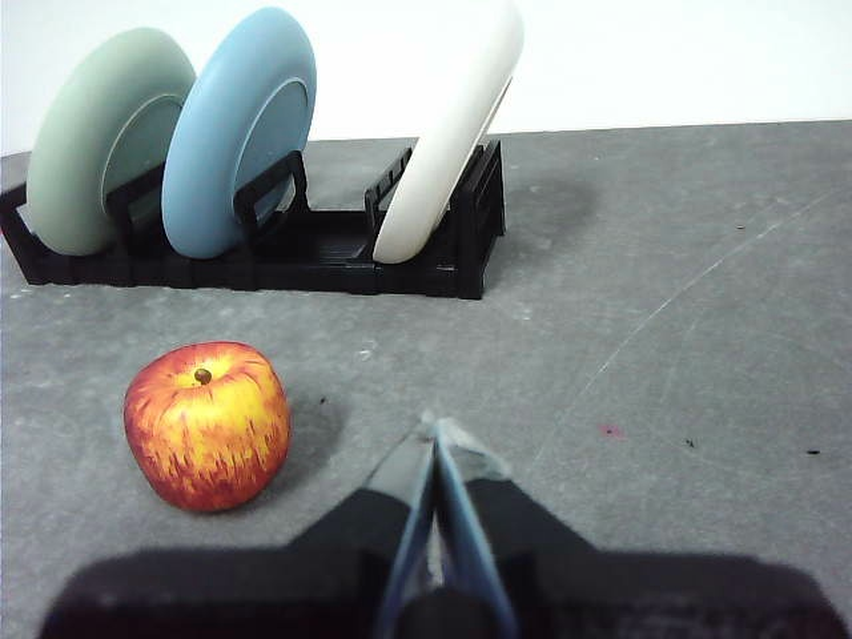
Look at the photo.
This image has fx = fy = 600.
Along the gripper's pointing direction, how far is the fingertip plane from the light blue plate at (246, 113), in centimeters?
Approximately 30.1 centimeters.
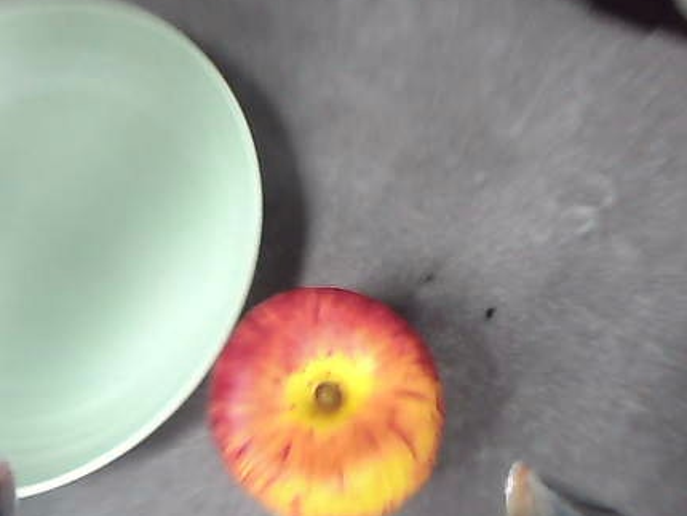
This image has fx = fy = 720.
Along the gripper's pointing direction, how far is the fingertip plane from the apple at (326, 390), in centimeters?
Approximately 6.3 centimeters.
